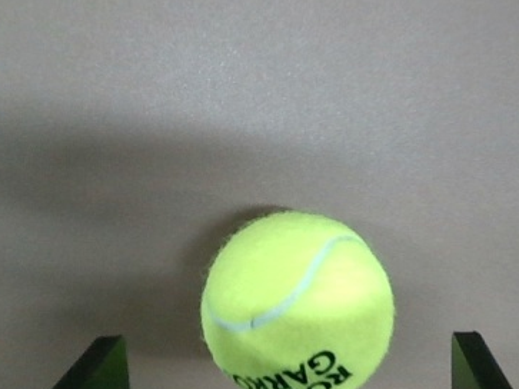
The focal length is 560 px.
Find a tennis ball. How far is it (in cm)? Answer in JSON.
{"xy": [298, 303], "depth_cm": 17.5}
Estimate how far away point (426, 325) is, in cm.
23.5
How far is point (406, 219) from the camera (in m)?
0.231
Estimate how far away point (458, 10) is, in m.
0.230
